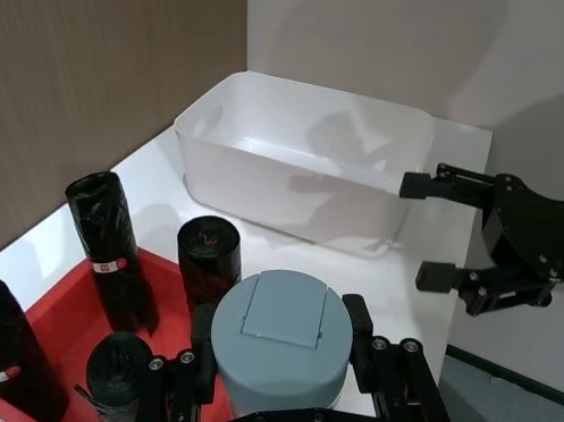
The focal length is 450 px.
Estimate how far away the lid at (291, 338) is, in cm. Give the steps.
True size ≈ 5.0 cm
Edges: (212, 345), (351, 334)
Apparent size = sqrt((351 - 212)^2 + (345 - 334)^2) = 139 px
Depth = focal length * true size / apparent size = 450 * 5.0 / 139 = 16.2 cm
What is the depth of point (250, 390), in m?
0.152
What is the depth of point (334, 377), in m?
0.153
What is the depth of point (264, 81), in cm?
67.1
